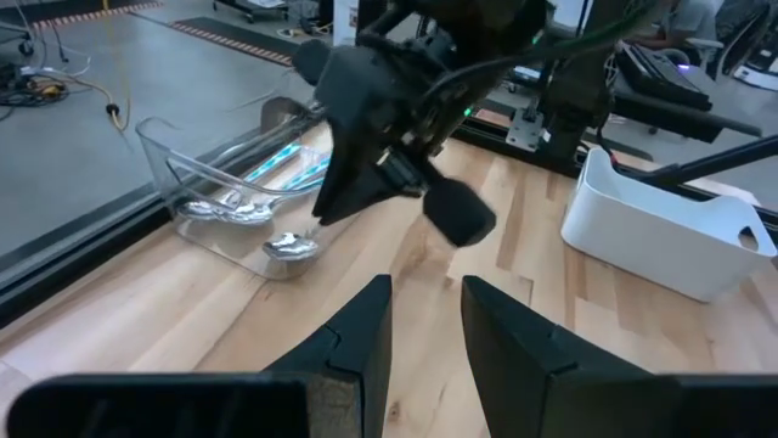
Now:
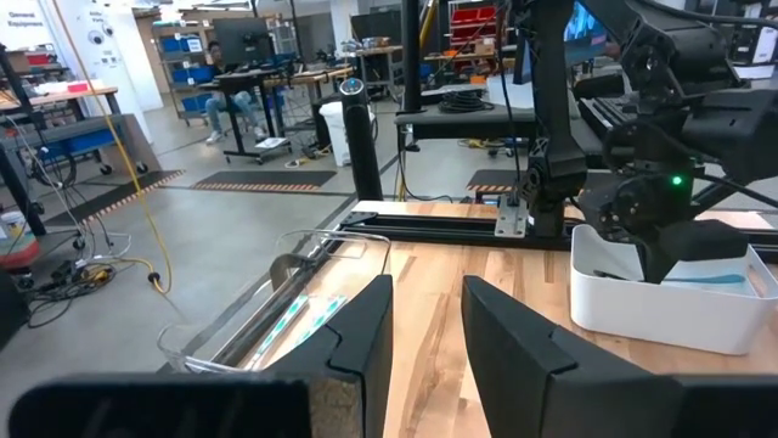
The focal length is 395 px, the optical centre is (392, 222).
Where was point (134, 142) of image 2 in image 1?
out of view
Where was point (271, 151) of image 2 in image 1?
[265, 11]
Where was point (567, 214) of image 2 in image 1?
[583, 141]
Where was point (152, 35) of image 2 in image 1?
out of view
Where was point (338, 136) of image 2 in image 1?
[342, 16]
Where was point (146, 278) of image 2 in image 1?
[104, 107]
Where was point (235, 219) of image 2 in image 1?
[212, 74]
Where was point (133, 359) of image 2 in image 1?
[79, 187]
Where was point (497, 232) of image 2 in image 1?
[509, 140]
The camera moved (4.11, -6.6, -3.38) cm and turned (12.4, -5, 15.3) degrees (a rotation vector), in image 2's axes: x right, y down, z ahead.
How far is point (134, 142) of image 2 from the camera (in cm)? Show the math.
Same point in image 1: out of view, so can't triangulate
Depth ≈ 440.5 cm
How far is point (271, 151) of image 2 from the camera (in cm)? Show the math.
Same point in image 1: (265, 11)
Lens distortion: small
Without the rotation = (265, 11) rotated by (-12.4, 5, -15.3) degrees = (275, 145)
Parallax in y = 145 - 151 = -6 px, too small to triangulate
Depth ≈ 475.6 cm
